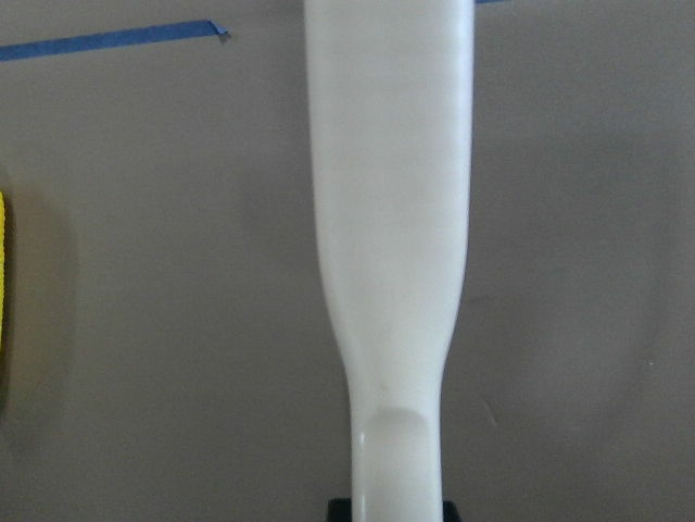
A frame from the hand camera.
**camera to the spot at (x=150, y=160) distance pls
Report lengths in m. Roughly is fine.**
Seen from the camera, the spot at (x=150, y=160) lies at a depth of 0.32 m.

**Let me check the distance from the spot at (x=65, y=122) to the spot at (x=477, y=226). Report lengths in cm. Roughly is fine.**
A string stretched from the spot at (x=65, y=122) to the spot at (x=477, y=226) would measure 28 cm.

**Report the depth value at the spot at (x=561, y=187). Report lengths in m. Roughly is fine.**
The spot at (x=561, y=187) appears at a camera distance of 0.28 m.

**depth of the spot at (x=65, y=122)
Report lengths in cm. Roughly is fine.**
The spot at (x=65, y=122) has a depth from the camera of 33 cm.

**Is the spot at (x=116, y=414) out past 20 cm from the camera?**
yes

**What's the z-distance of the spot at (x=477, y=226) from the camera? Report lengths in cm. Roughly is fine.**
In camera coordinates, the spot at (x=477, y=226) has a depth of 29 cm.

